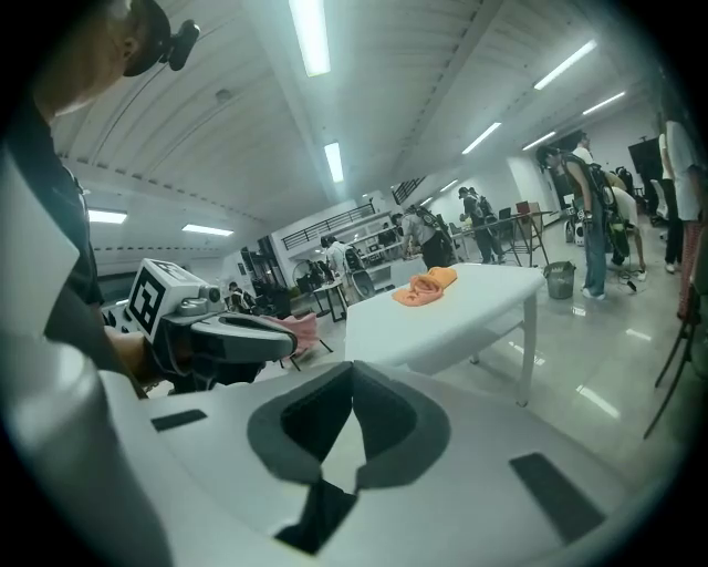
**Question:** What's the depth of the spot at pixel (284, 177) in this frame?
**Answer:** 2.58 meters

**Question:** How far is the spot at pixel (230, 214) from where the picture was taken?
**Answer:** 2.83 meters

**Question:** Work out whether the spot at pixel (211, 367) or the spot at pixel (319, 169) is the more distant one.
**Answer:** The spot at pixel (319, 169)

